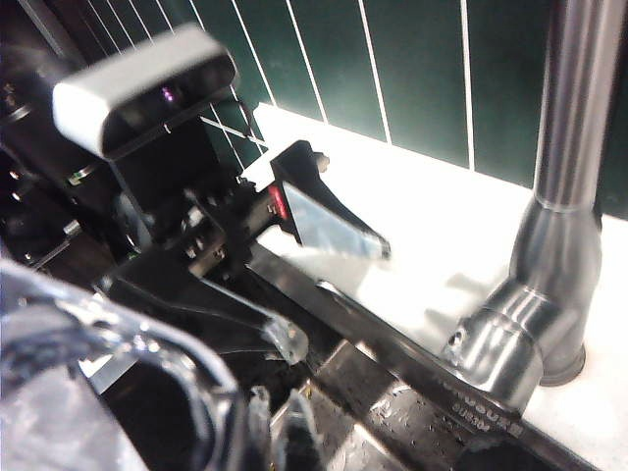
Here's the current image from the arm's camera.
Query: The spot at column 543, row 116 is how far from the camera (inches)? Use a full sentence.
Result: Measured from the camera, the spot at column 543, row 116 is 6.3 in away.
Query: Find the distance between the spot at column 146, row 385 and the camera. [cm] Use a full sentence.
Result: From where the picture was taken, the spot at column 146, row 385 is about 38.6 cm away.
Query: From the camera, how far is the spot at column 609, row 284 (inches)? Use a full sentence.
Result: The z-distance from the camera to the spot at column 609, row 284 is 11.5 in.
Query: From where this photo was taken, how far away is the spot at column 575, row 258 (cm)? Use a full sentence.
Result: In camera coordinates, the spot at column 575, row 258 has a depth of 19.4 cm.
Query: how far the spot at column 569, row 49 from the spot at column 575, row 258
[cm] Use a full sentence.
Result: Measured in 3D, the distance from the spot at column 569, row 49 to the spot at column 575, row 258 is 9.5 cm.
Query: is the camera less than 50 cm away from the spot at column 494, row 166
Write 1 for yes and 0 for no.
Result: 1
